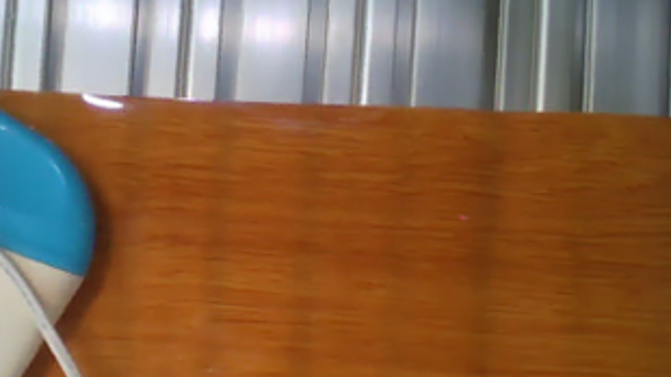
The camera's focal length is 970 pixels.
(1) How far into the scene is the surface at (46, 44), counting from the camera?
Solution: Roughly 43.5 cm.
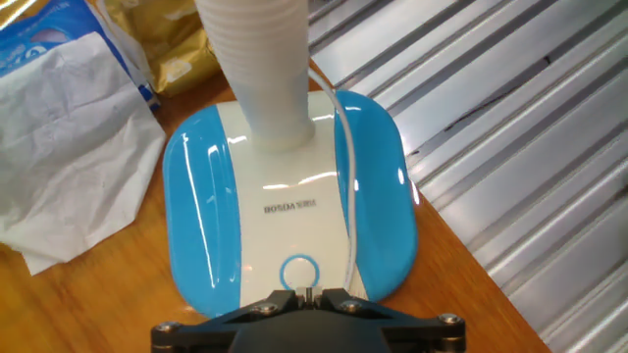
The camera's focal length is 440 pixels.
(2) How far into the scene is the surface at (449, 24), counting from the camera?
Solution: Roughly 39.3 cm.
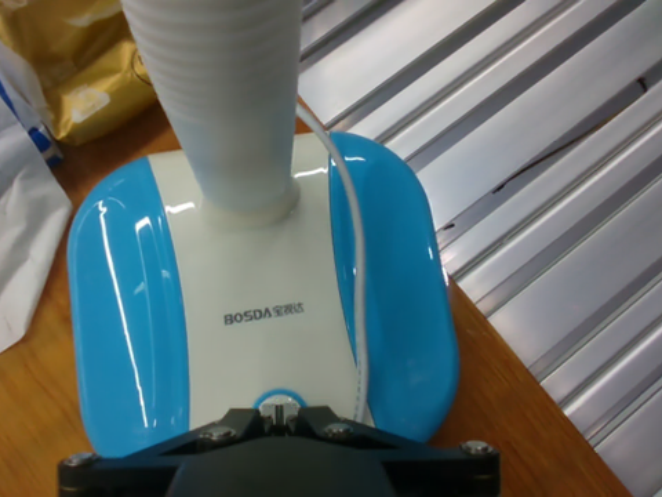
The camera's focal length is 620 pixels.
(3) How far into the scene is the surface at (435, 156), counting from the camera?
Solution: Roughly 32.8 cm.
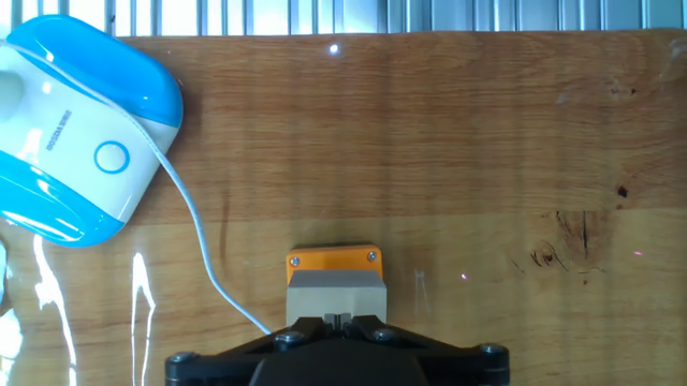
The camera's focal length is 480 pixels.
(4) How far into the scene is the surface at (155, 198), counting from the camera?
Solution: Roughly 41.6 cm.
